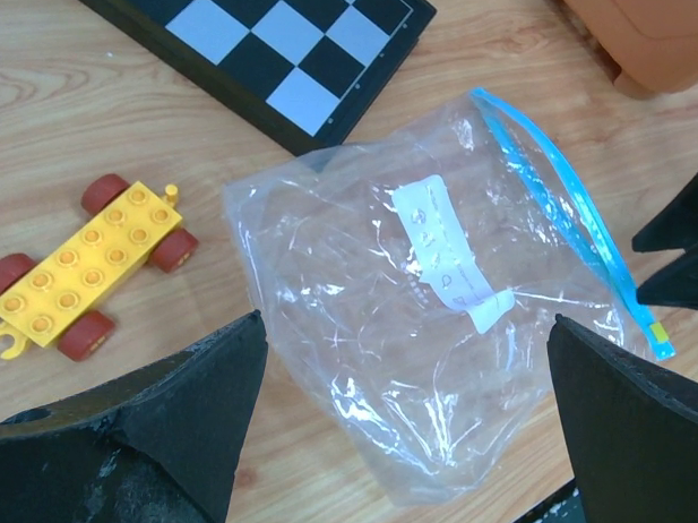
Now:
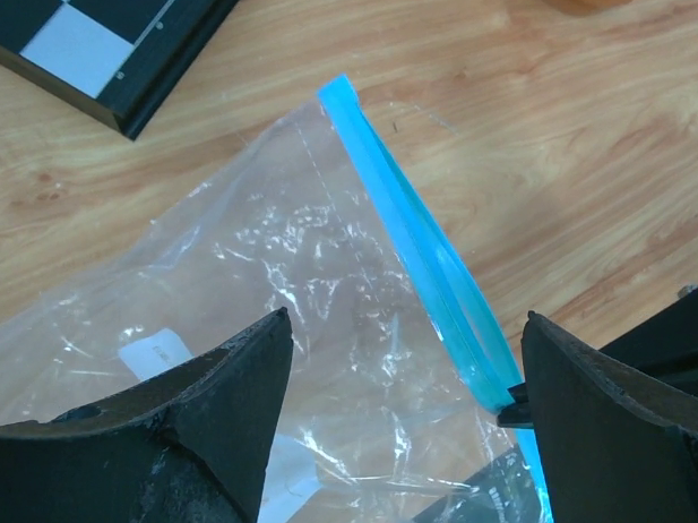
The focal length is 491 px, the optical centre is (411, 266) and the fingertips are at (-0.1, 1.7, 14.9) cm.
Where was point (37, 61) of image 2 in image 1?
[276, 107]
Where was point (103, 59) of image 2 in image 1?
[319, 108]
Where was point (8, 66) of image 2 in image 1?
[237, 110]
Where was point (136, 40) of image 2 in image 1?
[341, 95]
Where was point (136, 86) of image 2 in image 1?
[343, 130]
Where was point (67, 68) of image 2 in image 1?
[295, 113]
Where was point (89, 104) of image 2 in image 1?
[301, 141]
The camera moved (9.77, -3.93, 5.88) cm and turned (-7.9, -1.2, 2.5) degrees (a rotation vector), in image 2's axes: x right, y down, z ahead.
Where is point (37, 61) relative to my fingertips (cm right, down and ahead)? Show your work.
Same point in image 1: (276, 107)
Lens distortion: small
Without the rotation = (276, 107) rotated by (7.9, 1.2, -2.5) degrees = (271, 36)
Shift in x = 271 − 37 = 234 px
Pixels from centre = 271 − 411 = -140 px
Depth = (focal length × move right − pixels from centre × move ahead) / shift = (491 × 9.77 − (-140) × 5.88) / 234 = (4797.07 − (-823.2)) / 234 = 5620.27 / 234 = 24.0 cm
Right of the camera ≈ -18.6 cm
Down from the camera ≈ -10.2 cm
Offset = (right, down, depth) − fingertips = (-18.6, -10.2, 24.0) − (-0.1, 1.7, 14.9) = (-18.5, -11.9, 9.1) cm
Would closing now pinch that exact spot? no
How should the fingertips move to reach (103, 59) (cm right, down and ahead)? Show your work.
Same point in image 1: (319, 108)
Lens distortion: small
Without the rotation = (319, 108) rotated by (7.9, 1.2, -2.5) degrees = (316, 34)
Shift in x = 316 − 103 = 213 px
Pixels from centre = 316 − 411 = -95 px
Depth = (focal length × move right − pixels from centre × move ahead) / shift = (491 × 9.77 − (-95) × 5.88) / 213 = (4797.07 − (-558.6)) / 213 = 5355.67 / 213 = 25.1 cm
Right of the camera ≈ -16.0 cm
Down from the camera ≈ -10.8 cm
Offset = (right, down, depth) − fingertips = (-16.0, -10.8, 25.1) − (-0.1, 1.7, 14.9) = (-15.9, -12.5, 10.2) cm
Would closing now pinch that exact spot? no
